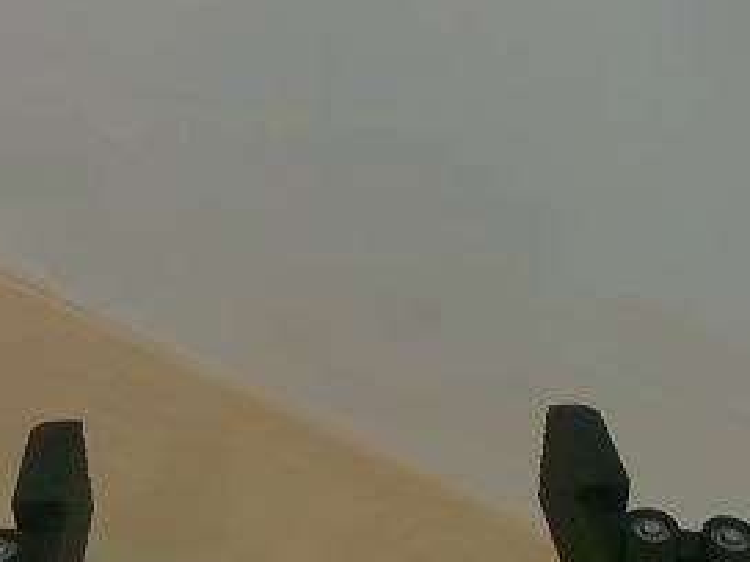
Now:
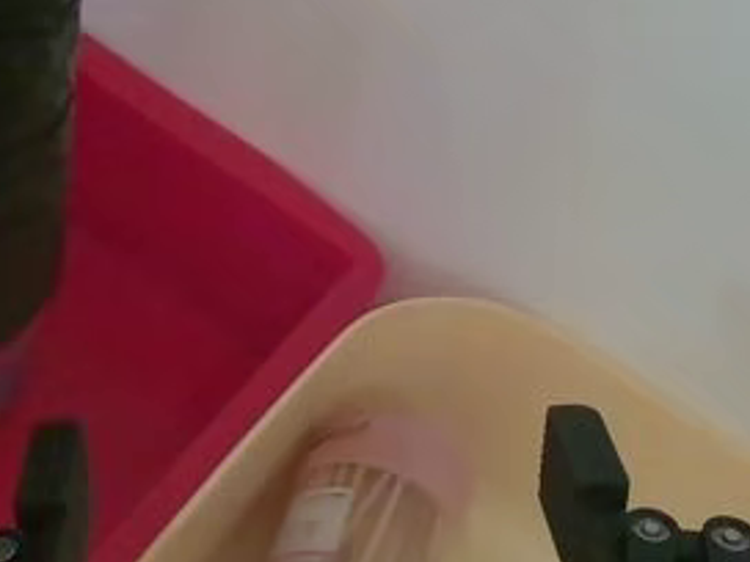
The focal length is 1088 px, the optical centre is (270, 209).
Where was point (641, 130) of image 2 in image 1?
out of view
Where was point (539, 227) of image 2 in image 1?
out of view
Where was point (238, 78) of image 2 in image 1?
out of view
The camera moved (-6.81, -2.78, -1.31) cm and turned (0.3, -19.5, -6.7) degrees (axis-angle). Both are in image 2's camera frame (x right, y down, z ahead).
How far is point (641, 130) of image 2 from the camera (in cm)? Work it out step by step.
Match in image 1: out of view, so can't triangulate
Depth ≈ 28.4 cm
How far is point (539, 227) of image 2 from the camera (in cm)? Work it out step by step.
Match in image 1: out of view, so can't triangulate
Depth ≈ 31.4 cm
